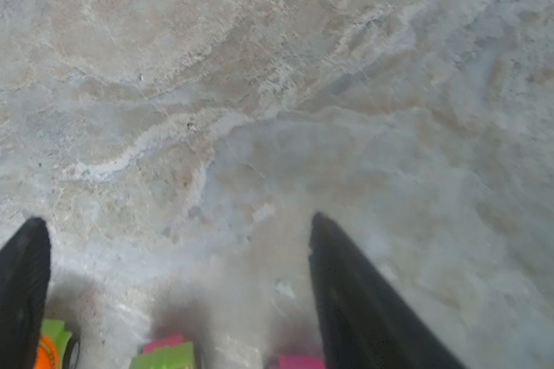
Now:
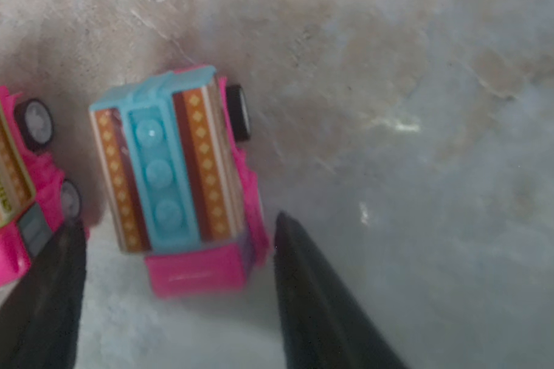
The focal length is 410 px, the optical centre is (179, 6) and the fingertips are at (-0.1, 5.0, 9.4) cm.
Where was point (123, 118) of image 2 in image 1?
out of view
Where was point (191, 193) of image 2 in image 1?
out of view
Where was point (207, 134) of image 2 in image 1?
out of view
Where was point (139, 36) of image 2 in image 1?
[274, 319]
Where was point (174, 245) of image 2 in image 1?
out of view
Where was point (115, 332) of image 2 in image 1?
out of view
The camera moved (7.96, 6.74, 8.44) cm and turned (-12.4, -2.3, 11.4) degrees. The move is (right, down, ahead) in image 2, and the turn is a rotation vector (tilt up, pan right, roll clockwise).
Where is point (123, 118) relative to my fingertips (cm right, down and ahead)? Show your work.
Match in image 1: out of view, so can't triangulate
Depth: about 7.9 cm
Right of the camera: about -1.1 cm
Down from the camera: about 2.0 cm
Offset = (right, down, depth) - fingertips = (-1.1, 2.0, 7.9) - (-0.1, 5.0, 9.4) = (-1.0, -3.0, -1.5) cm
Between the fingers? no
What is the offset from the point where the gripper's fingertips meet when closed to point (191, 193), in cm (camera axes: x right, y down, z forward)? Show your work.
Match in image 1: out of view, so can't triangulate
Depth: about 7.8 cm
Right of the camera: about 0.2 cm
Down from the camera: about 3.3 cm
Offset = (right, down, depth) - fingertips = (0.2, 3.3, 7.8) - (-0.1, 5.0, 9.4) = (0.3, -1.7, -1.6) cm
Between the fingers? no
